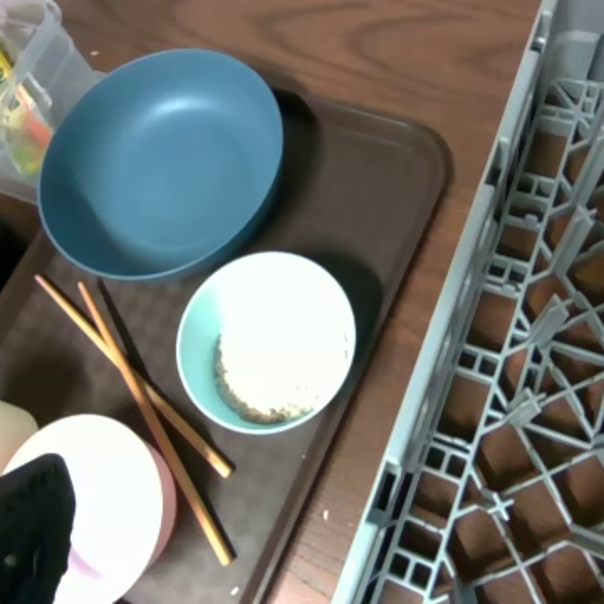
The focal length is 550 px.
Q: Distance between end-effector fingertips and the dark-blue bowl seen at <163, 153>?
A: 437mm
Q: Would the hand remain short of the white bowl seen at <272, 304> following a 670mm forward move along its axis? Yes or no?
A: no
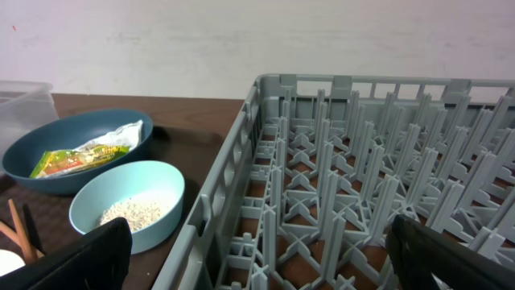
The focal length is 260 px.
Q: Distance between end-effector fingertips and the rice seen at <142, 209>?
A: 265mm
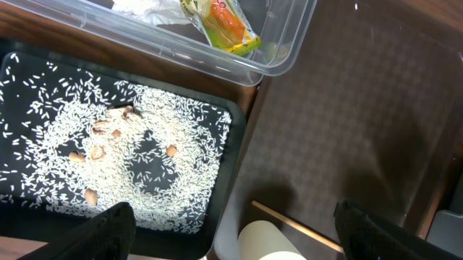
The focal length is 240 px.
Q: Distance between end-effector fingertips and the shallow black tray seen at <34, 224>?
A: 278mm
